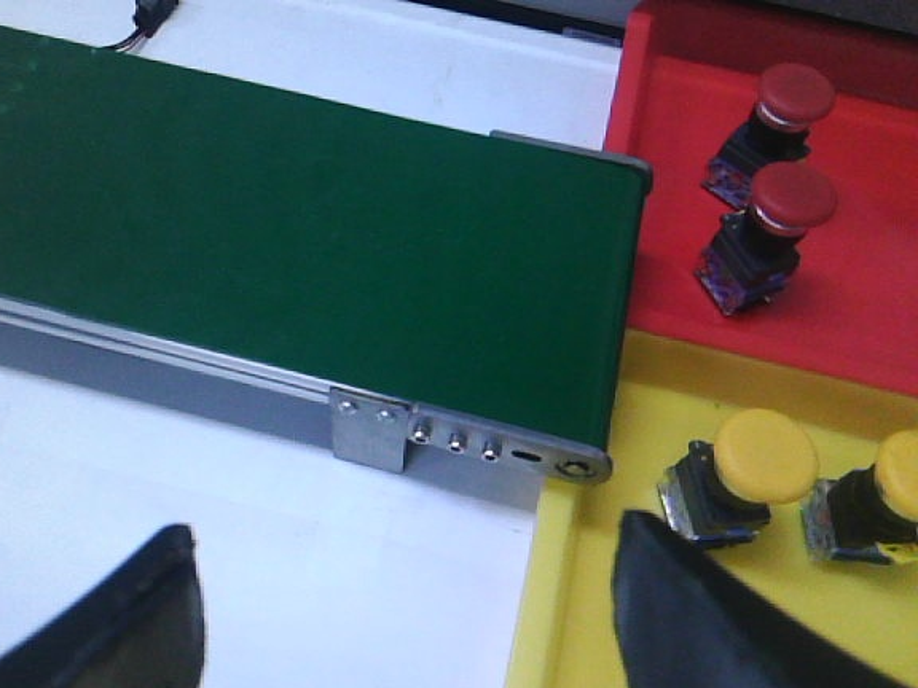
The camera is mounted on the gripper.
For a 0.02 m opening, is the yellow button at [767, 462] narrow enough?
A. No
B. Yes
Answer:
A.
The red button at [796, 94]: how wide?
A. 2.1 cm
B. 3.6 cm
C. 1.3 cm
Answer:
B.
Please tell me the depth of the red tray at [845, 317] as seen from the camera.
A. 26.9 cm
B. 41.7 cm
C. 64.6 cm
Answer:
B.
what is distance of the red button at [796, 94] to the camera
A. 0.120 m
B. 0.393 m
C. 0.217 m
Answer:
B.
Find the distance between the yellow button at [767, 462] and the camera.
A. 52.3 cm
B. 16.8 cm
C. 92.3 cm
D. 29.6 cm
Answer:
D.
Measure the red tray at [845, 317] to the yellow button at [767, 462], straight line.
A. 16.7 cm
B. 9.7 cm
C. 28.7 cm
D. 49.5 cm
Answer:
A.
